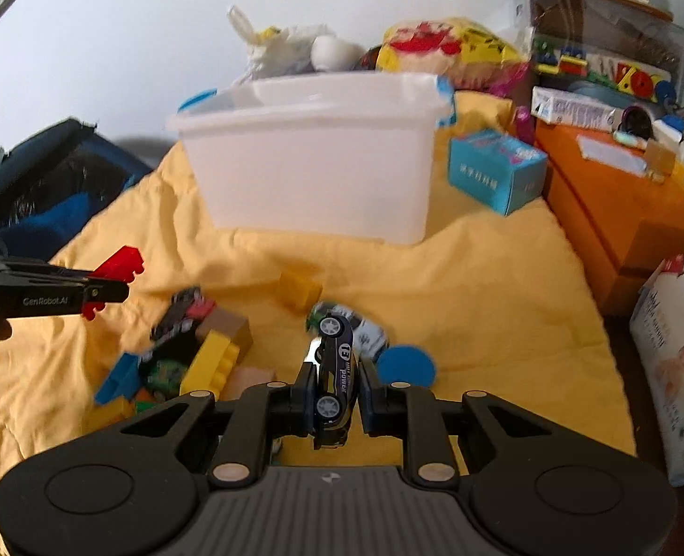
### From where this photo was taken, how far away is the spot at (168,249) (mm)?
351 mm.

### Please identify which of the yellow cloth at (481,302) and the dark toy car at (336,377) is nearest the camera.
The dark toy car.

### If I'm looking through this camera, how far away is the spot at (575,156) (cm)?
30.7 cm.

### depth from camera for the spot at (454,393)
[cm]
20.9 cm.

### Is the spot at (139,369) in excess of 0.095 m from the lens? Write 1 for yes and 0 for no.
1

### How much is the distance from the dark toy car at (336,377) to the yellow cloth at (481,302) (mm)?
181 mm.

